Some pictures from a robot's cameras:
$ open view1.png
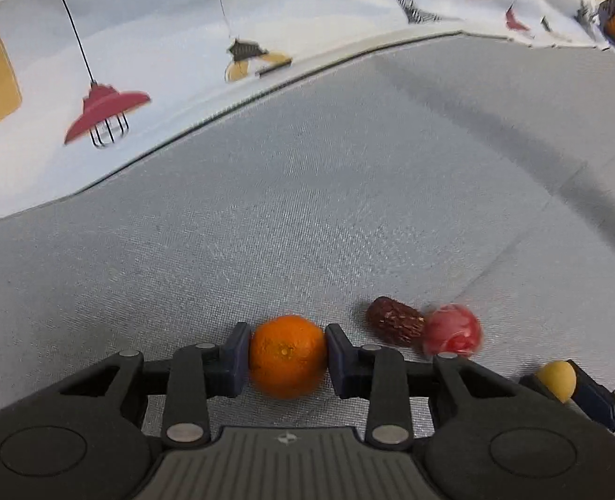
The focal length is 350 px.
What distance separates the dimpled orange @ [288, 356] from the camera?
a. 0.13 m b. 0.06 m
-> a
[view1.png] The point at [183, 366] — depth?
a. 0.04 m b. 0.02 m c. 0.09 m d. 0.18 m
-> c
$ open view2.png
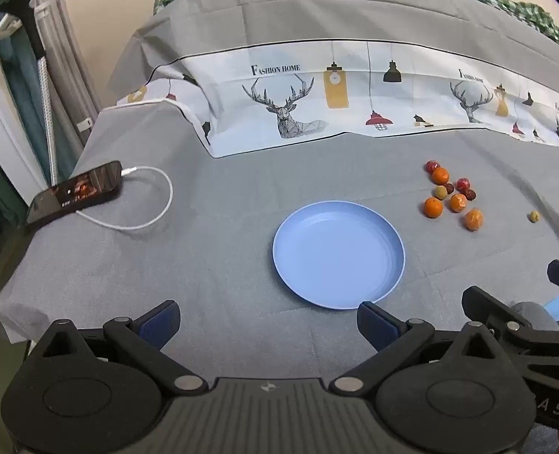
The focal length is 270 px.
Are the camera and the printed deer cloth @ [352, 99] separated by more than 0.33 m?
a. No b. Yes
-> b
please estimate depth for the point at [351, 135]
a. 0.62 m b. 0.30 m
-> a
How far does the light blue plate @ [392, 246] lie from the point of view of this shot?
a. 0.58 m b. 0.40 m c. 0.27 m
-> b
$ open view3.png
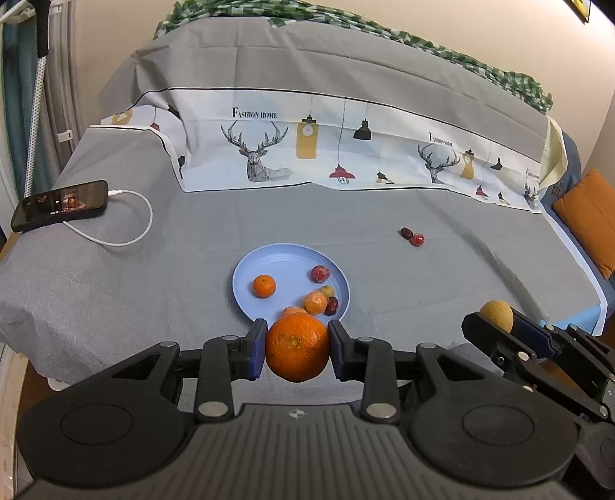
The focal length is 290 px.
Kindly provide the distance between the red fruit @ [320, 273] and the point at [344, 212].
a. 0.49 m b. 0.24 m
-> b
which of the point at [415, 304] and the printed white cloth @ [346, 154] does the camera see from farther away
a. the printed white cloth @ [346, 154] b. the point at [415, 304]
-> a
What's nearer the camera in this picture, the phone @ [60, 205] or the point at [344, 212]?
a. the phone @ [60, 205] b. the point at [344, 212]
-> a
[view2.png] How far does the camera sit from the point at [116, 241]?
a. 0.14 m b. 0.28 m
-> b
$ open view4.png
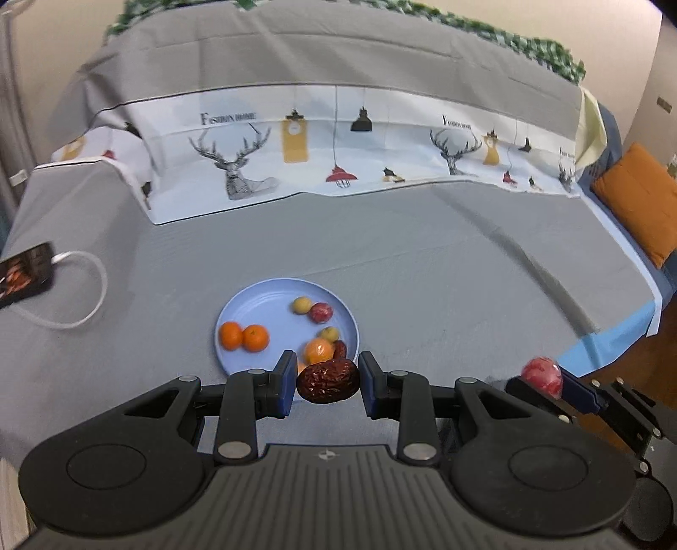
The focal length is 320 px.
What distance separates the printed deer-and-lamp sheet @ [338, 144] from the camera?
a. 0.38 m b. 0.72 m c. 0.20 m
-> b
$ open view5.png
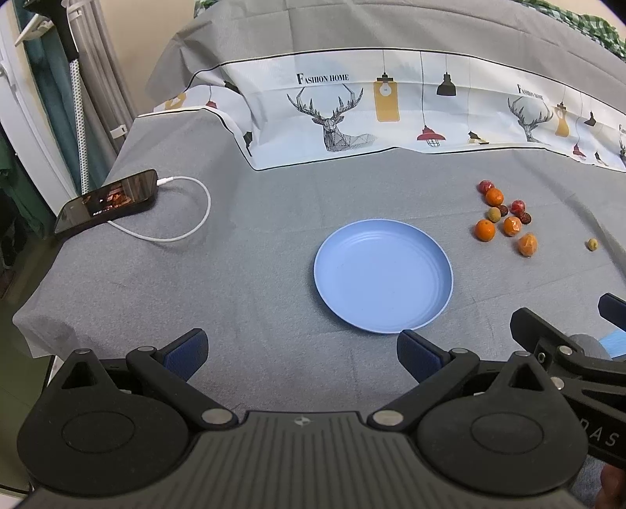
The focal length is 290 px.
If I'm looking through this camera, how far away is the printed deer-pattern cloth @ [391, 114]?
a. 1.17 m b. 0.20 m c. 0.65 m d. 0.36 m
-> c
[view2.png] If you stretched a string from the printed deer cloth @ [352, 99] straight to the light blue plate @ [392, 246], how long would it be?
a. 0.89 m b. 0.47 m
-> b
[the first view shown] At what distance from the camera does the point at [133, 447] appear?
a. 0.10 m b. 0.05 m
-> b
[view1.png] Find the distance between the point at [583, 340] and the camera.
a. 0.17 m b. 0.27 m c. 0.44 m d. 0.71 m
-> a
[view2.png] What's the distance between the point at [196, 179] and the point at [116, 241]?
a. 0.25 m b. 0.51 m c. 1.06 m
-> a
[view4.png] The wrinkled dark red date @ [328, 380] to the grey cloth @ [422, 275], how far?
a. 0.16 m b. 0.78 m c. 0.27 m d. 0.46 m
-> d
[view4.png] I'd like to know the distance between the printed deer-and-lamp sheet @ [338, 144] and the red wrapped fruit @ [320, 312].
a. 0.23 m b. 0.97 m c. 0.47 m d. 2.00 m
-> c
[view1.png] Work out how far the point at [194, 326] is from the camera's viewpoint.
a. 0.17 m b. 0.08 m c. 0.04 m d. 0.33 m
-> a
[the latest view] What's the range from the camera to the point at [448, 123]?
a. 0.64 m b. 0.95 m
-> a
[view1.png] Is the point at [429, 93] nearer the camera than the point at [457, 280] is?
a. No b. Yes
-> a
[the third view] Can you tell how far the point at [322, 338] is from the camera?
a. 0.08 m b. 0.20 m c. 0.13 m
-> c
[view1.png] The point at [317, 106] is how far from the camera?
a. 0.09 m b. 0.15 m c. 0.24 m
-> c
